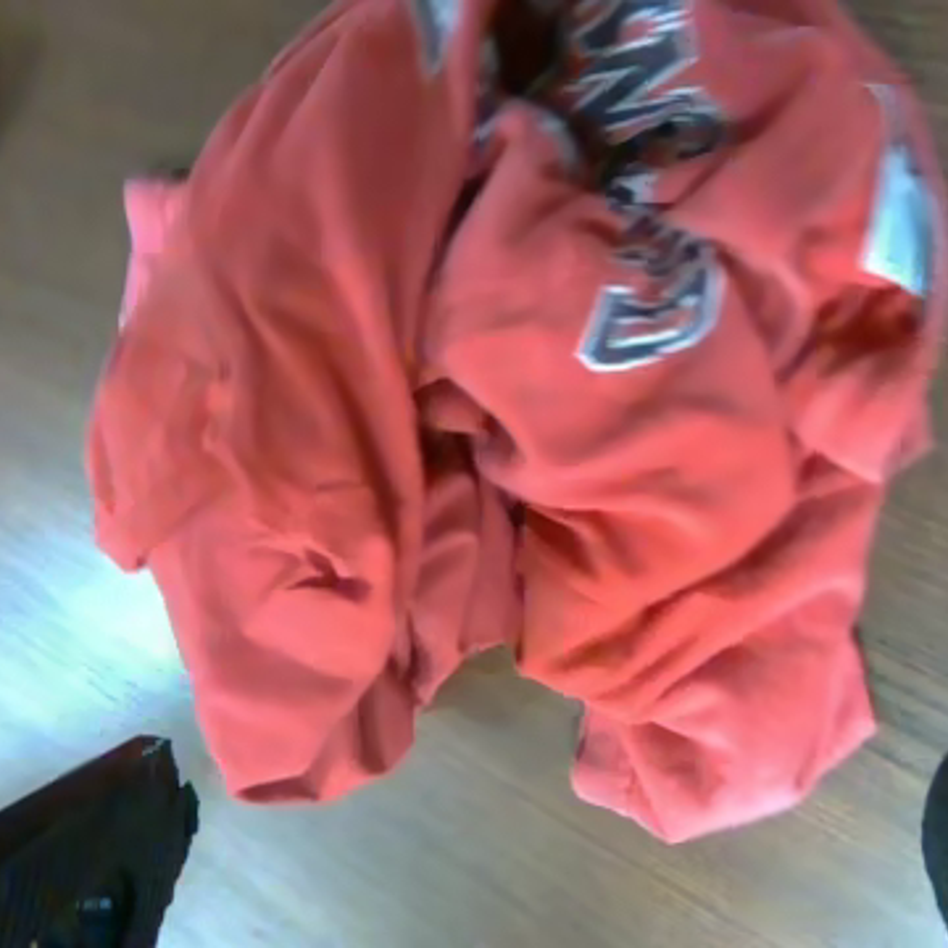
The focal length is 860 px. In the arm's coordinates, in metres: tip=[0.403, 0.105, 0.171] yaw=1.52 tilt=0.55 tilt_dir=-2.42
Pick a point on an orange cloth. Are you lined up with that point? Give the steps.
Orange cloth: at (525, 422)
Spot straight below the gripper: (774, 581)
Gap right in the image ≈ -0.050 m
Gap up in the image ≈ 0.042 m
Image right, in the arm's axes = (cos(yaw), sin(yaw)) = (cos(1.52), sin(1.52)) = (0.051, 0.999)
Image up, in the arm's axes = (-sin(yaw), cos(yaw)) = (-0.999, 0.051)
Move = gap right × image right + gap up × image up = -0.050 × (0.051, 0.999) + 0.042 × (-0.999, 0.051) = (-0.045, -0.048) m
Target = tip + move = (0.403, 0.105) + (-0.045, -0.048) = (0.358, 0.057) m
Length of the move = √((-0.045)² + (-0.048)²) = 0.066 m
Lined up (within 0.02 m)? 0.066 ≥ 0.02, so no
